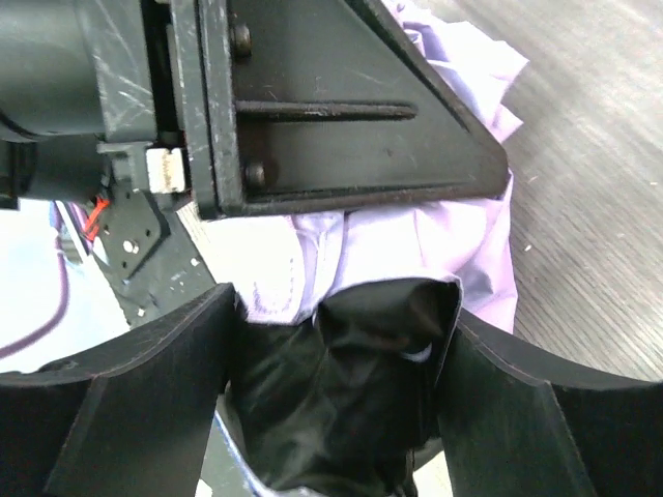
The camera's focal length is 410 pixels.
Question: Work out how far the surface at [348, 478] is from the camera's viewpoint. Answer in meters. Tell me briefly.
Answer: The depth of the surface at [348, 478] is 0.110 m.

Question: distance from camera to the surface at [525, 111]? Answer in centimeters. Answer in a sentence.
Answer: From the lens, the surface at [525, 111] is about 18.7 cm away.

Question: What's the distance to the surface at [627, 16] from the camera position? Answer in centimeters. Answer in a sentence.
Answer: Seen from the camera, the surface at [627, 16] lies at a depth of 16.7 cm.

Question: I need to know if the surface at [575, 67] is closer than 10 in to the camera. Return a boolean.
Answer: true

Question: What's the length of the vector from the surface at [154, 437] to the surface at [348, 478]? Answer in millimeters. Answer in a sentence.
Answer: The vector from the surface at [154, 437] to the surface at [348, 478] has a length of 54 mm.

